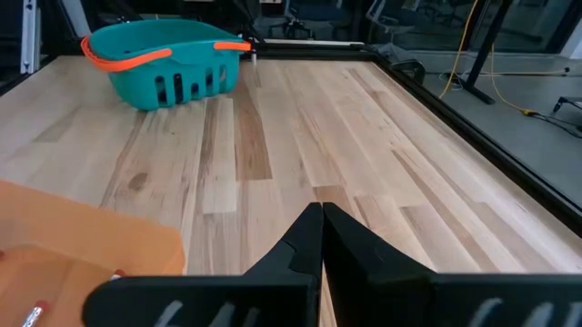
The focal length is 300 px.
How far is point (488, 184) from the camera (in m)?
0.386
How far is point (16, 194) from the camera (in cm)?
22.8
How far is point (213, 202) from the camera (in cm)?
32.0
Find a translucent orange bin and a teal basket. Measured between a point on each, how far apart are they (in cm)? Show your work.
Translucent orange bin: pixel (69, 241), depth ≈ 24.5 cm
Teal basket: pixel (168, 58), depth ≈ 41.6 cm
Offset in the image plane ≈ 21.5 cm
Depth offset = 41.6 - 24.5 = 17.1 cm
Distance = √(offset in the image plane² + depth offset²) = √(21.5² + 17.1²) = 27.5 cm
